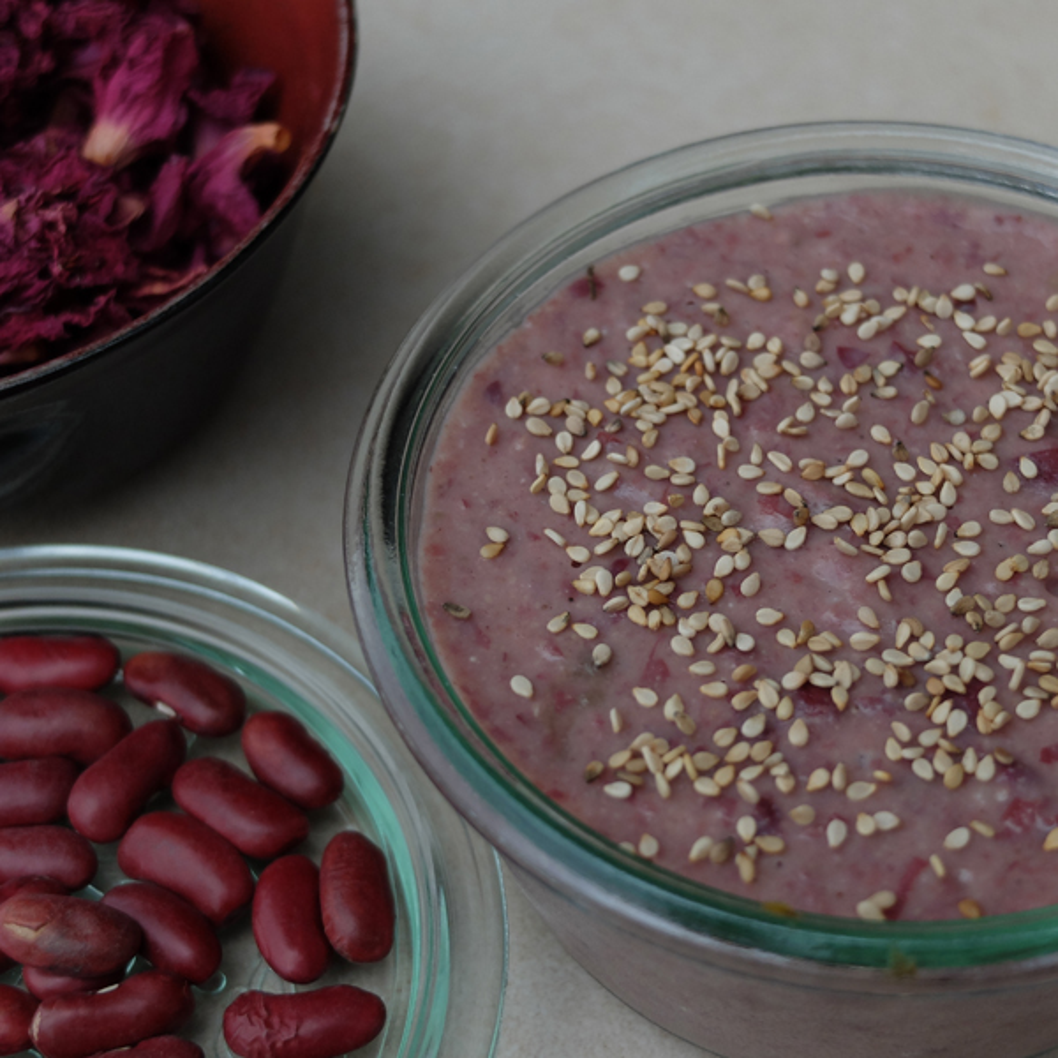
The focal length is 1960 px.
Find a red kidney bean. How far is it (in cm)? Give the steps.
Position in the image: (187, 863)
Endpoints: (129, 829), (251, 896)
Span in the image = sqrt((251 - 129)**2 + (896 - 829)**2) = 139 px
True span ~ 1.7 cm
Distance from the camera = focal length * true span / span in the image = 1960 * 1.7 / 139 = 24.0 cm
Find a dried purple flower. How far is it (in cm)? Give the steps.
Position in the image: (143, 92)
Endpoints: (104, 164), (180, 20)
Span in the image = sqrt((180 - 104)**2 + (164 - 20)**2) = 163 px
True span ~ 2.1 cm
Distance from the camera = focal length * true span / span in the image = 1960 * 2.1 / 163 = 25.3 cm
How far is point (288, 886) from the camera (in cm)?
23.3
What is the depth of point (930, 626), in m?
0.217
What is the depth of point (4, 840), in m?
0.235
